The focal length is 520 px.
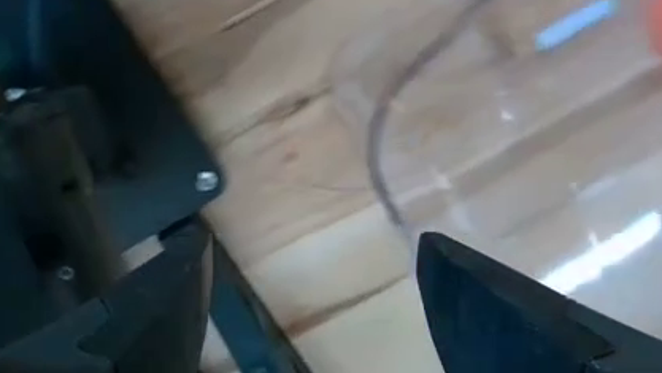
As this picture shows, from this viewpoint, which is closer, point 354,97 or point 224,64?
point 224,64

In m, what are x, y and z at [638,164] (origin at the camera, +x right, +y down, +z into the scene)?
(0.177, -0.013, 0.317)

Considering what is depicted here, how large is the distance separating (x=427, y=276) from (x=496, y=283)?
0.072 ft

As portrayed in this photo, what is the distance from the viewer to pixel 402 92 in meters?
0.267

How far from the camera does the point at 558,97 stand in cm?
28.8

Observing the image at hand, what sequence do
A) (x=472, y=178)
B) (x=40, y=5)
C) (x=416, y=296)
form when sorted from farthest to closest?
(x=416, y=296), (x=472, y=178), (x=40, y=5)

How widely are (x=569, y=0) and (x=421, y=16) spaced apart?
7.7 centimetres

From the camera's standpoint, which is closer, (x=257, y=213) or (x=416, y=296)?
(x=257, y=213)

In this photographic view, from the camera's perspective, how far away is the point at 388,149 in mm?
278

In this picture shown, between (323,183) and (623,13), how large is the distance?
0.582 ft

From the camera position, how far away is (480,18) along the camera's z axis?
26.1cm

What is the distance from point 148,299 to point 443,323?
54 millimetres

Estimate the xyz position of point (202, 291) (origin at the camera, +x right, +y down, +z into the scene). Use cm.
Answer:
(-2.4, 1.9, 9.4)

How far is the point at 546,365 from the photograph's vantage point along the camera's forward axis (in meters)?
0.069

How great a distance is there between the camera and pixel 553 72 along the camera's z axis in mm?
282

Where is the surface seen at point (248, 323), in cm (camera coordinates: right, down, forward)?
(-4.2, 6.8, 25.6)

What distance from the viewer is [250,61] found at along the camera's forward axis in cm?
24.3

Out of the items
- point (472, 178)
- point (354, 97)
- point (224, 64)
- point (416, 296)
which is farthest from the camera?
point (416, 296)

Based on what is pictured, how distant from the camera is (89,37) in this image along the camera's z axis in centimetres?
19.8

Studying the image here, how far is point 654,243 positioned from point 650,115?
8.8cm

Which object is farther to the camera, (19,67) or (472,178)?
(472,178)

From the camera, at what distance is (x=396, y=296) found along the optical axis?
1.037 feet

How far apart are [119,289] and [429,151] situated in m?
0.228
